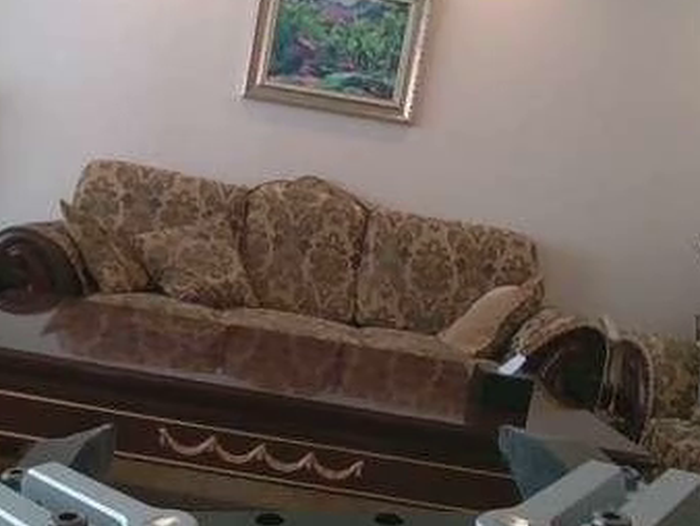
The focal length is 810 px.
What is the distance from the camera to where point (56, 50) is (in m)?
3.65

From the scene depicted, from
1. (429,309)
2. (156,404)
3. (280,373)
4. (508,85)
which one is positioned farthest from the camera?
(508,85)

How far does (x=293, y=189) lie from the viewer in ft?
11.83

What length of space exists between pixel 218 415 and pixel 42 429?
0.39 m

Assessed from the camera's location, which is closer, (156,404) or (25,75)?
(156,404)

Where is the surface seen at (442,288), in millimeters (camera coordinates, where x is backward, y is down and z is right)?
(-3528, 110, 386)

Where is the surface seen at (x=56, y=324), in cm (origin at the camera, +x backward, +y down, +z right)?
(-207.1, 16.1, -77.0)

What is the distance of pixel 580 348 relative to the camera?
3006 millimetres

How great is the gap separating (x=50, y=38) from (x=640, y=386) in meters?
2.88

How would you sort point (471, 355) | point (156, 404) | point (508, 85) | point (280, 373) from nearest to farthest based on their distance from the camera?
point (156, 404) → point (280, 373) → point (471, 355) → point (508, 85)

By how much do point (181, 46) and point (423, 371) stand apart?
2130mm

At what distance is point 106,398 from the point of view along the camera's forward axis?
1743 mm

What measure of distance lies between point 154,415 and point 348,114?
2318 millimetres

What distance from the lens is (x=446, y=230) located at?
11.735 feet

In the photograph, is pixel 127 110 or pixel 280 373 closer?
pixel 280 373

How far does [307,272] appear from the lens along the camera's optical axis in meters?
3.52

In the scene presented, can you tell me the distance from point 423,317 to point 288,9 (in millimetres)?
1536

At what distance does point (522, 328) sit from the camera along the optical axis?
311.6cm

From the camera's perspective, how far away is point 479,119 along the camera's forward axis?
3.85 m

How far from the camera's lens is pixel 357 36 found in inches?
147.94

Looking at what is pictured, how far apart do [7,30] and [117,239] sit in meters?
1.27

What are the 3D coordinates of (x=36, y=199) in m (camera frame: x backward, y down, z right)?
(-3.698, -0.298, -1.477)

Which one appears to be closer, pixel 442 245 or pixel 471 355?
pixel 471 355
